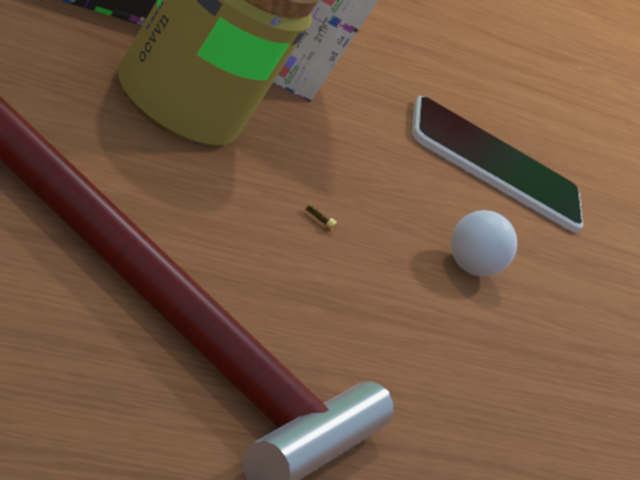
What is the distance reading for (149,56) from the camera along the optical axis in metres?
1.084

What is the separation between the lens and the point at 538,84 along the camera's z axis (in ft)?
4.981

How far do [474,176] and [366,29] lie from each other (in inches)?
6.94

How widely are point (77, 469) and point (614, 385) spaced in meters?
0.462

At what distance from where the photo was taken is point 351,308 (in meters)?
1.055

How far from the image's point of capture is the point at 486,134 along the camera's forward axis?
1.349 meters

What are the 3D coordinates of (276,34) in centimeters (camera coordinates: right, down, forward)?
(-2.6, -12.1, 106.4)

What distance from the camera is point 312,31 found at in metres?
1.216

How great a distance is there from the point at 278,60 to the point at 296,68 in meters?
0.147

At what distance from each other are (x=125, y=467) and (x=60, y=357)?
7.1 centimetres

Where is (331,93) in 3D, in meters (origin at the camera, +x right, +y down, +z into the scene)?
(0.008, -0.104, 1.276)

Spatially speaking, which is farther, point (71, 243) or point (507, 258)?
point (507, 258)

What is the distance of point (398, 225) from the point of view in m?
1.172

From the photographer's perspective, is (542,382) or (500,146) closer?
(542,382)

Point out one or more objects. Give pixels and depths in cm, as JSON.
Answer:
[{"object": "phone", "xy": [496, 163], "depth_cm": 131.7}, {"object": "ball", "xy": [483, 243], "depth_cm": 114.6}]

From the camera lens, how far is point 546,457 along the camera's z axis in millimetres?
1044

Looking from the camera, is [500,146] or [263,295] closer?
[263,295]

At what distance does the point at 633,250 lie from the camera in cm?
135.2
